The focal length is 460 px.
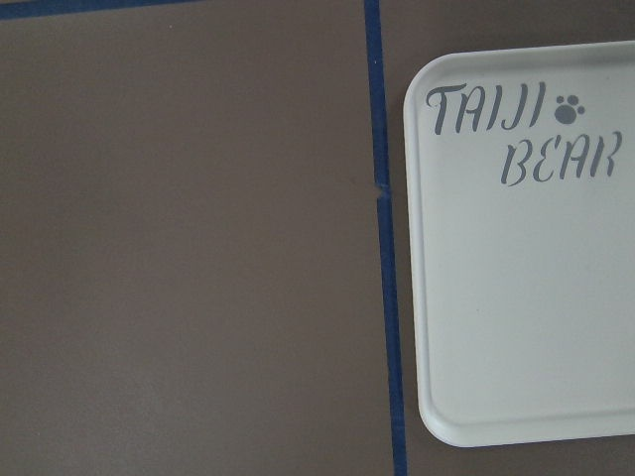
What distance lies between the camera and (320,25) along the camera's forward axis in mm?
299

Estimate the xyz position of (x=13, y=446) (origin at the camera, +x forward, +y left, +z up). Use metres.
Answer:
(0.340, 0.226, -0.153)

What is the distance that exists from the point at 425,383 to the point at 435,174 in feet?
0.479

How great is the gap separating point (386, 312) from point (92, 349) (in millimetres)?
211

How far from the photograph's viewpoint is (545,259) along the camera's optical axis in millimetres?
317

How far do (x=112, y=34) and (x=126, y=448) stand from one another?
29.1 cm

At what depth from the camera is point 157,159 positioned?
1.021ft

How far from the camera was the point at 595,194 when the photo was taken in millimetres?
312

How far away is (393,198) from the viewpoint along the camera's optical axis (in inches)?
12.35

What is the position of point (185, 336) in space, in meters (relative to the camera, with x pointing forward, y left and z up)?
(0.328, 0.094, -0.068)

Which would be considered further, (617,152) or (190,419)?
(190,419)

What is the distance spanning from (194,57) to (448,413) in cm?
30.2

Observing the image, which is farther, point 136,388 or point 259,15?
point 136,388

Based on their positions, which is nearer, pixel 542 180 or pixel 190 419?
pixel 542 180

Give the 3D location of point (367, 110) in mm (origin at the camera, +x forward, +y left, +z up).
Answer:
(306, -33, 86)

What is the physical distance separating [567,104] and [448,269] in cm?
13.3

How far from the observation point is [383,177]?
0.312 meters

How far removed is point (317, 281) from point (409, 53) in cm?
16.4

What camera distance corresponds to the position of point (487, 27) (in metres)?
0.299

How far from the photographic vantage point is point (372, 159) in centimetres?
31.0

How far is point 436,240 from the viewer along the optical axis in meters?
0.316
